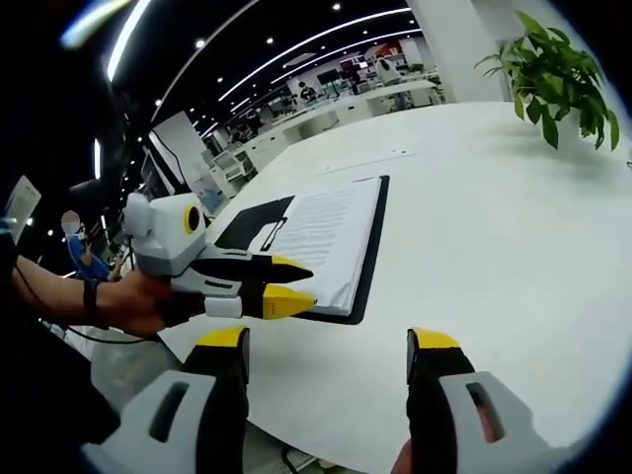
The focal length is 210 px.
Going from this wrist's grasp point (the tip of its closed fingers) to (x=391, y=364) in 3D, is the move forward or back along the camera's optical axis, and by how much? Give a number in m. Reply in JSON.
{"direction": "forward", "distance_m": 0.040}

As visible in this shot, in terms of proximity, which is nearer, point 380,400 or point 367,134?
point 380,400

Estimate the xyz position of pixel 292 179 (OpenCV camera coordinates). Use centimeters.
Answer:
(-10.2, -20.7, 66.3)

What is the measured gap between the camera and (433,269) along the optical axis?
0.22 meters

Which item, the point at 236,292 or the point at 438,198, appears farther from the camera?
the point at 438,198

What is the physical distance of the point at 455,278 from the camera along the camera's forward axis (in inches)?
7.74

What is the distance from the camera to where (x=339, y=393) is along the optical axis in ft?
0.54

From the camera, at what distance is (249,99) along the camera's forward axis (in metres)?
4.55

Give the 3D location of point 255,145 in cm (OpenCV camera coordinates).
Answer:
(-98.4, -138.0, 265.9)

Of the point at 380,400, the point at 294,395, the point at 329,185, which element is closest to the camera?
the point at 380,400

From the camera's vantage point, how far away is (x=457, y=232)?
0.24 metres

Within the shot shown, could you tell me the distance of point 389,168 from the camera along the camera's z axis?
0.44 meters

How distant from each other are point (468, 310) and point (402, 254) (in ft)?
0.38

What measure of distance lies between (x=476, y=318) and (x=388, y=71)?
4.73m

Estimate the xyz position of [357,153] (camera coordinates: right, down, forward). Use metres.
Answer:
(0.103, -0.268, 0.589)

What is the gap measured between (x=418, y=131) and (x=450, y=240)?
491mm

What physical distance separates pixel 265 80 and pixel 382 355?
647.5 centimetres

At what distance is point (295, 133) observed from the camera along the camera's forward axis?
271.4 centimetres

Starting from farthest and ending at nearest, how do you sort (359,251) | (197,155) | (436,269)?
(197,155), (359,251), (436,269)

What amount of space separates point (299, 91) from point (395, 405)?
636.6 centimetres

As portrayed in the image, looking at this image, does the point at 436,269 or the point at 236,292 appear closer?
the point at 236,292

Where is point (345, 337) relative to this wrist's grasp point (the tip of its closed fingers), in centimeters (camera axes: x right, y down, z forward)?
(1.9, 4.2, 8.4)

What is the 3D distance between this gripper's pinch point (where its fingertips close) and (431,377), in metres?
0.07

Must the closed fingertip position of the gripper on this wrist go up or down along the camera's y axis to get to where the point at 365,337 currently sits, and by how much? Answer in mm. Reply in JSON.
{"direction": "down", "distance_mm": 38}

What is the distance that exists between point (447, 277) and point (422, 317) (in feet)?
0.18

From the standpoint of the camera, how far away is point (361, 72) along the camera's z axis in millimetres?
3526

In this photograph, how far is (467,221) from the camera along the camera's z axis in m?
0.24
